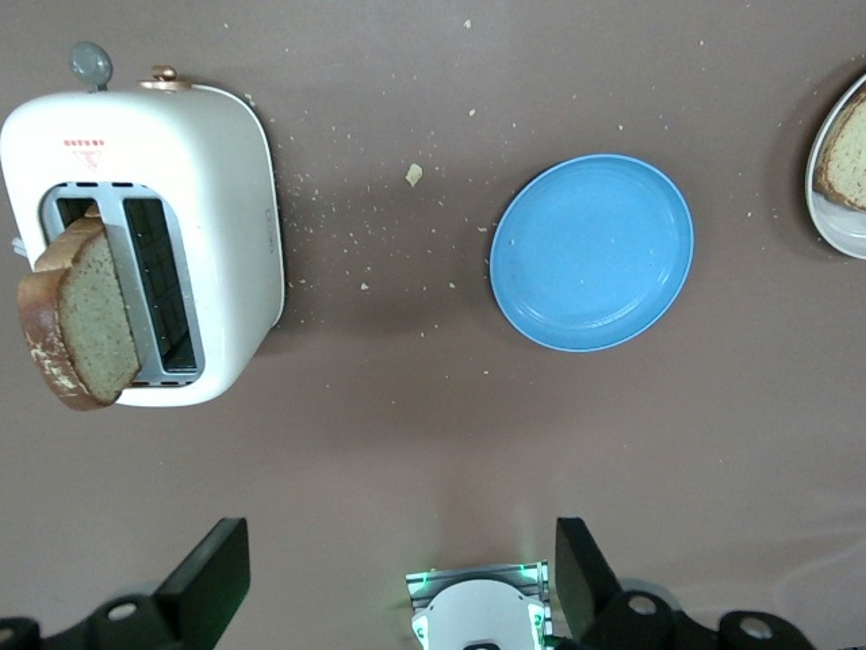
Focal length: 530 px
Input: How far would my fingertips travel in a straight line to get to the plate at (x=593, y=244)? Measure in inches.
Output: Approximately 16.4 in.
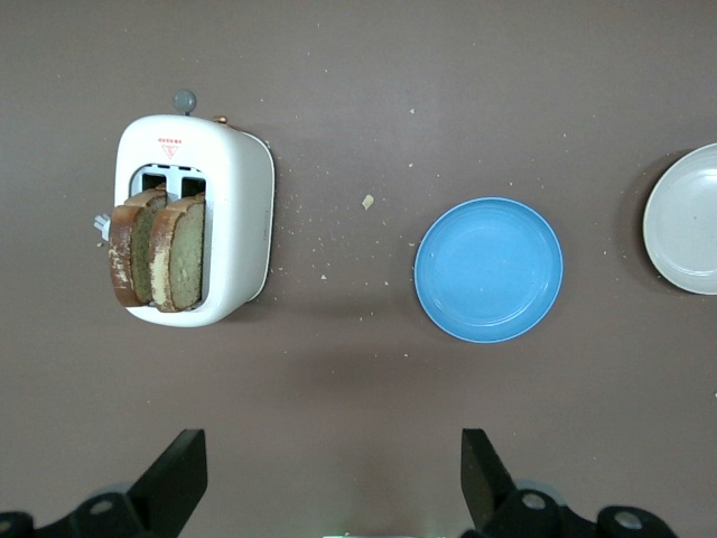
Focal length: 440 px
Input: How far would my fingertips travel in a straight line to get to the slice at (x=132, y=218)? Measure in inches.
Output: Approximately 12.4 in.
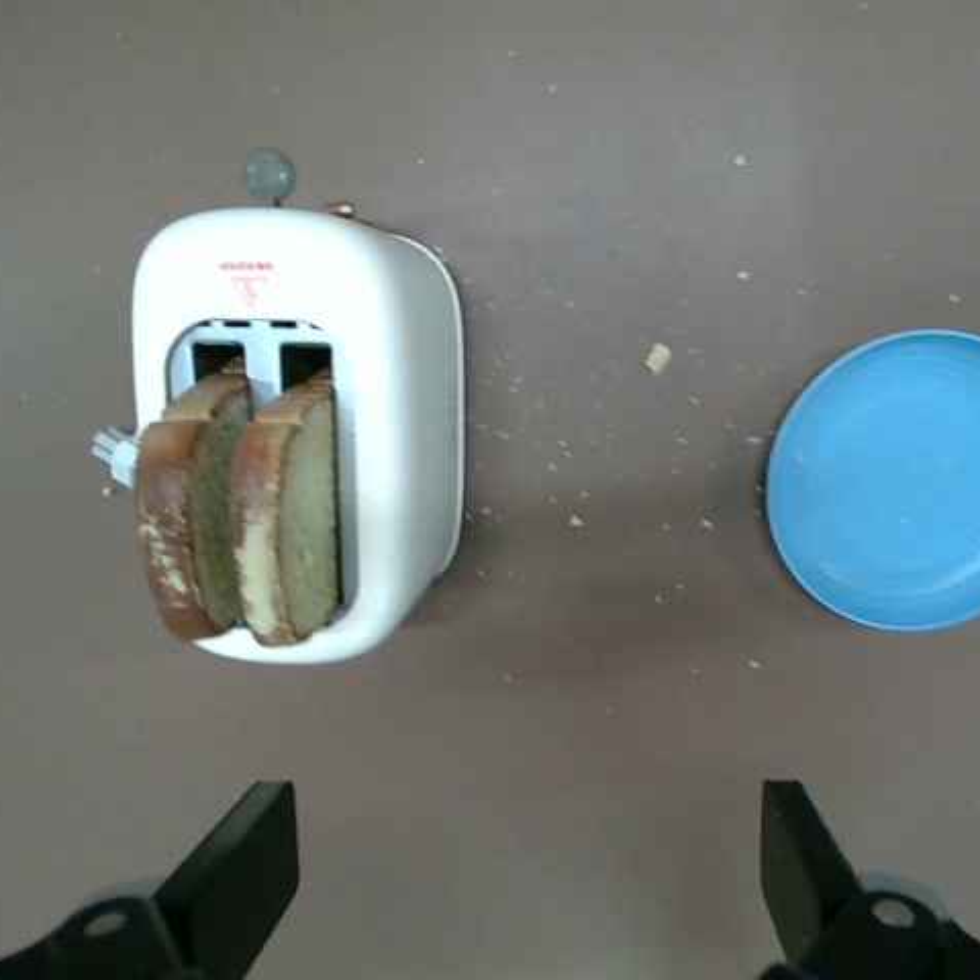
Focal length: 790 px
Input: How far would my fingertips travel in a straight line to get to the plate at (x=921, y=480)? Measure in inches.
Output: Approximately 17.3 in.
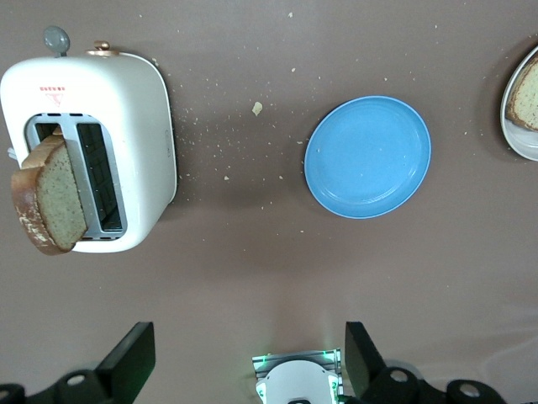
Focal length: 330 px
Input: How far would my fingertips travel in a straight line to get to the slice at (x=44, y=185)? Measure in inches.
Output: Approximately 10.2 in.
